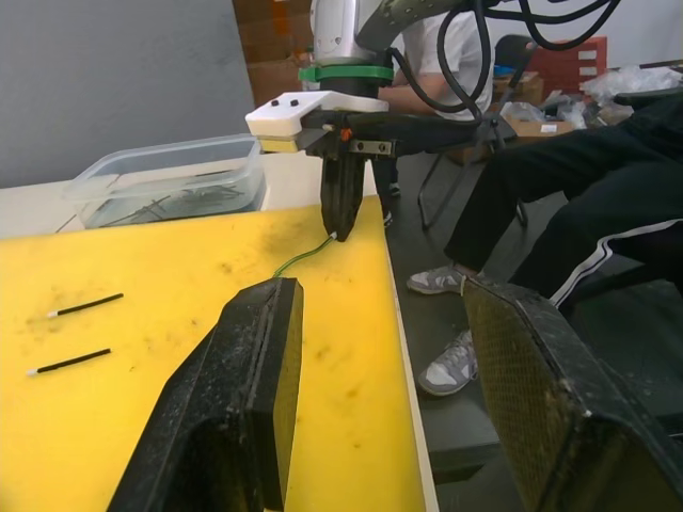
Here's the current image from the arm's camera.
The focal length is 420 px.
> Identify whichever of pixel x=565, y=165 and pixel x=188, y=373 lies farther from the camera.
pixel x=565, y=165
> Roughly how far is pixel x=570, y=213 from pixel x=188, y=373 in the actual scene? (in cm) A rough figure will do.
~99 cm
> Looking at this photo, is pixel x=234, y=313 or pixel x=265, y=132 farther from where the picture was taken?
The farther one is pixel x=265, y=132.
